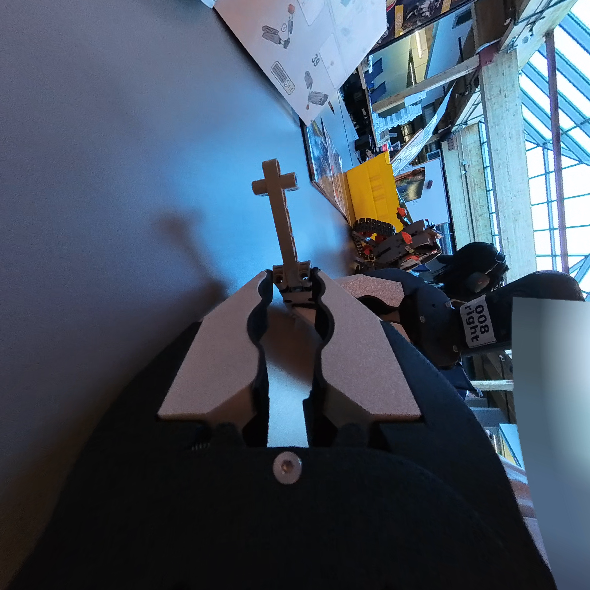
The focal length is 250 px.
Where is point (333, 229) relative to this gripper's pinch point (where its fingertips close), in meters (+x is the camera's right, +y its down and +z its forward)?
(0.061, -0.090, 0.239)

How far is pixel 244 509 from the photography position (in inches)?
1.76

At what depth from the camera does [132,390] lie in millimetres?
70

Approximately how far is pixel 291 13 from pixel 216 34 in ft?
0.23

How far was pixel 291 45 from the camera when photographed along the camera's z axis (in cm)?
21.8

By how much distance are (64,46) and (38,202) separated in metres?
0.06

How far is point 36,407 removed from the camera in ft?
0.21

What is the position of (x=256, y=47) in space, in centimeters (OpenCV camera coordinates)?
(-3.2, -20.2, 20.2)

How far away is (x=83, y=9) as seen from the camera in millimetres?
91

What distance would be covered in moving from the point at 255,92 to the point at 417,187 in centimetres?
135.8

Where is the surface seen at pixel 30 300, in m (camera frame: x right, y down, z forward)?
(-0.070, 0.002, 0.065)

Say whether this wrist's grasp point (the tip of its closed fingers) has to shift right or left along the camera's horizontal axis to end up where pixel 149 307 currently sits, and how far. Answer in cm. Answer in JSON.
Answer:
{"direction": "left", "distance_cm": 5.5}

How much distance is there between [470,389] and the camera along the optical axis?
1.22 m

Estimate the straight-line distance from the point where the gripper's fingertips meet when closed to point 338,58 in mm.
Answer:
271

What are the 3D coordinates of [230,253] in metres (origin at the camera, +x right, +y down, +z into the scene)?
(-0.038, -0.024, 0.146)

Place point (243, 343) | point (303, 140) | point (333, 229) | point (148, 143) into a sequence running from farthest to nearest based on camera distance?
point (333, 229) → point (303, 140) → point (148, 143) → point (243, 343)

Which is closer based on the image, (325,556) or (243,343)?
(325,556)

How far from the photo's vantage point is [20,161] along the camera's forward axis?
2.69 inches

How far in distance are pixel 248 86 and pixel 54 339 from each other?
229mm

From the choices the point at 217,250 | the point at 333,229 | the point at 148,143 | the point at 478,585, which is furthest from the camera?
the point at 333,229

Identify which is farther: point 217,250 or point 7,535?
point 217,250

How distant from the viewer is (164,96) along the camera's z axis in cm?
12.0

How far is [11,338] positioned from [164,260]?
52 millimetres

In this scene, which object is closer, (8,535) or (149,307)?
(8,535)

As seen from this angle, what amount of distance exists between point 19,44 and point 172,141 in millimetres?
52

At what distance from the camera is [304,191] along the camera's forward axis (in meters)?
0.29

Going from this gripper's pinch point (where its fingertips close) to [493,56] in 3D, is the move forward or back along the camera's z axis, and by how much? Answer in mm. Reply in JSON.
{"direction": "forward", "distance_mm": 4582}
